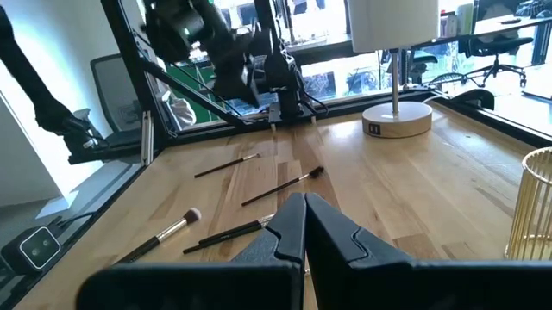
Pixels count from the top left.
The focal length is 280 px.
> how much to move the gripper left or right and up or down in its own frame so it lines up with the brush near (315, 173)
Right by 1.9 inches and down by 5.5 inches.
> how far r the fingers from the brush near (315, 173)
Roughly 14.7 inches.
